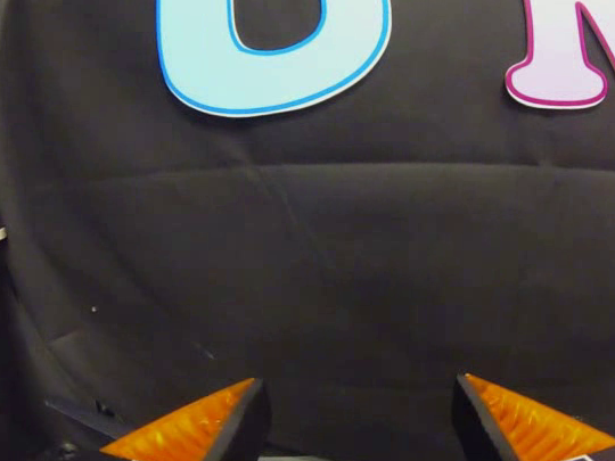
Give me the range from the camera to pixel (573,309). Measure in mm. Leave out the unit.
361

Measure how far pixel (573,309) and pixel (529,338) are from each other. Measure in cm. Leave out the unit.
7.3

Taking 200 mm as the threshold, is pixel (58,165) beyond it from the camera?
Yes

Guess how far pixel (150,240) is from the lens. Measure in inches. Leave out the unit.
19.4

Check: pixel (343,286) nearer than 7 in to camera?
No

